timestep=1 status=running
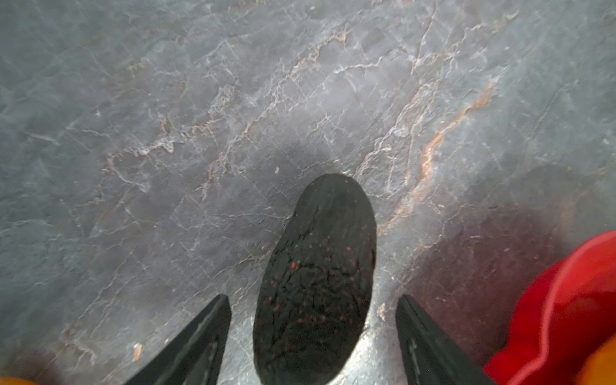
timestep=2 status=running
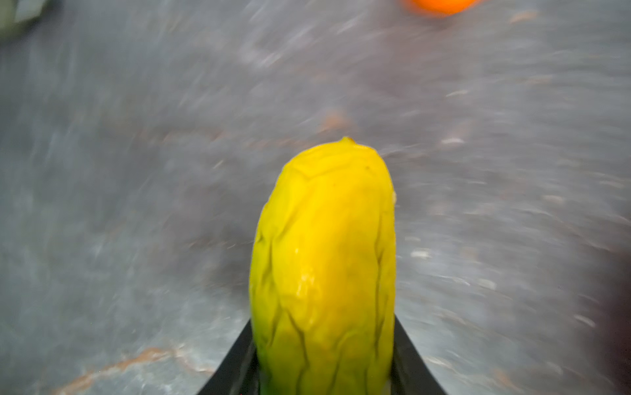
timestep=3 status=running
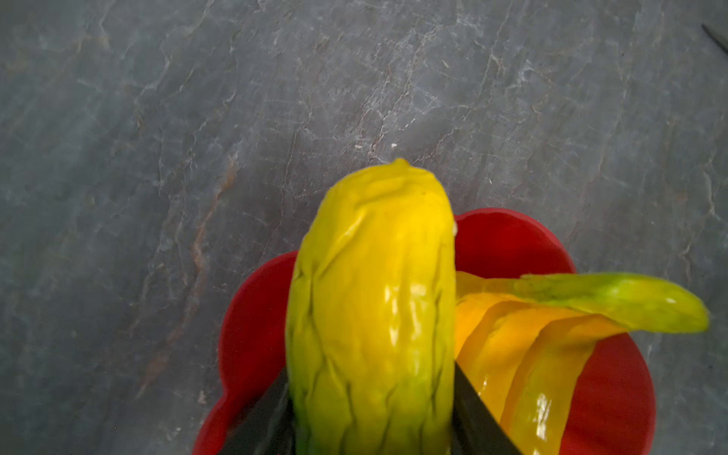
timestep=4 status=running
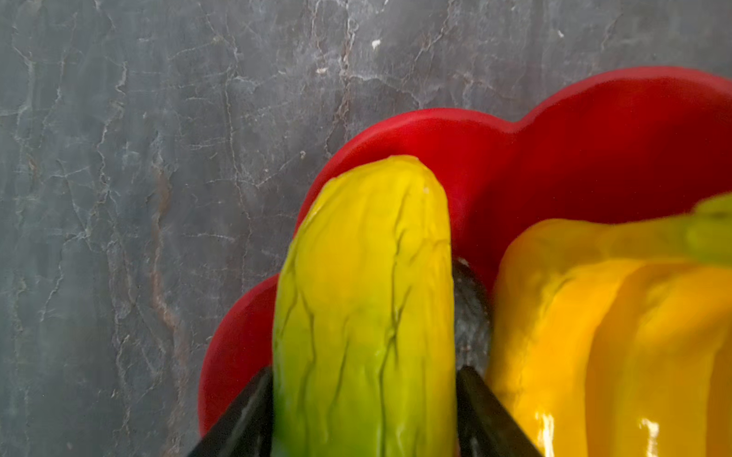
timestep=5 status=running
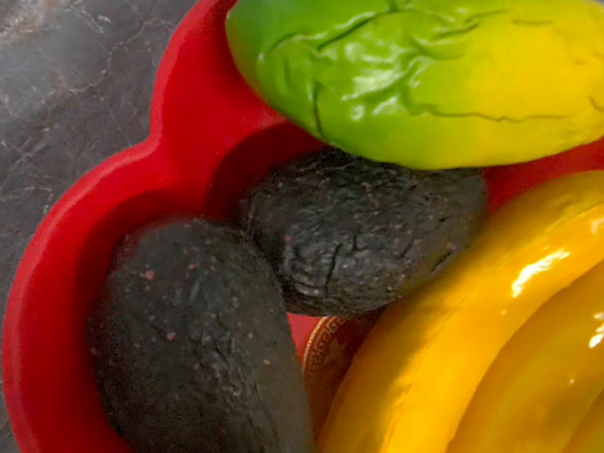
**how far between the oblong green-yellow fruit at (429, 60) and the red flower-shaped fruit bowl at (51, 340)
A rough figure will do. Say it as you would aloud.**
Four inches.

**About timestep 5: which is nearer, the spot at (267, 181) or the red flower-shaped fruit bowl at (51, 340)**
The red flower-shaped fruit bowl at (51, 340).

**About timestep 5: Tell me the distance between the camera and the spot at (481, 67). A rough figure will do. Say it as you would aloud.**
Five inches.

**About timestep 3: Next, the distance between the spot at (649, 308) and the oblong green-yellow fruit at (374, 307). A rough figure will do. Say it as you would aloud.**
Three inches.

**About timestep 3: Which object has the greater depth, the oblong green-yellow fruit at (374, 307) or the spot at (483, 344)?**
The spot at (483, 344).

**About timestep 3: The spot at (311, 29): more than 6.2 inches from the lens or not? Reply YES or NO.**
YES.

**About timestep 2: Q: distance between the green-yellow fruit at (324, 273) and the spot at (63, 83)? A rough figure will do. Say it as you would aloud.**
Seven inches.

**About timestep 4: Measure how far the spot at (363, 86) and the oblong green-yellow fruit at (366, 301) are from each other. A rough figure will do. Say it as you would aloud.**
Five inches.

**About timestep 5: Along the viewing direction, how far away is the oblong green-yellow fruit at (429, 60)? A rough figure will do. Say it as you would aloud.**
Five inches.

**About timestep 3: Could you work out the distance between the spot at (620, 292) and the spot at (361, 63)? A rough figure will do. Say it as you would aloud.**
Nine inches.

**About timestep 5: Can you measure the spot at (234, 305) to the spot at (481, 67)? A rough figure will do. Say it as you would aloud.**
Three inches.

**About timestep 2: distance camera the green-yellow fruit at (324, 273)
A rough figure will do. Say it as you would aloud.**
Two inches.

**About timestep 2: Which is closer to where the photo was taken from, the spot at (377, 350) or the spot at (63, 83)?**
The spot at (377, 350).

